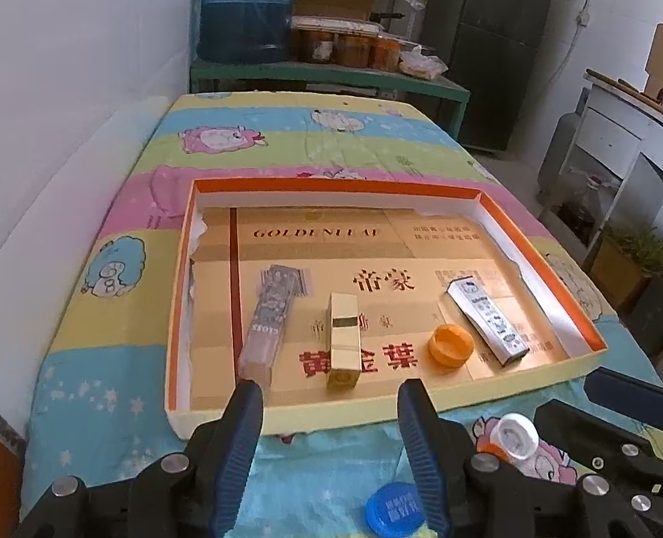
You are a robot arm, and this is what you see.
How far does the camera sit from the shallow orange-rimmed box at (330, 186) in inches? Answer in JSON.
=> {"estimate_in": 14.0}
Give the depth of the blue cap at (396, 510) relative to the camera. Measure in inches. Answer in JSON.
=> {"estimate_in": 6.1}
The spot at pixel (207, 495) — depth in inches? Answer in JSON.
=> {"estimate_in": 2.6}
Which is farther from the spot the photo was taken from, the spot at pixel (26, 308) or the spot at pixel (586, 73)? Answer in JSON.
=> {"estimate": "spot at pixel (586, 73)"}
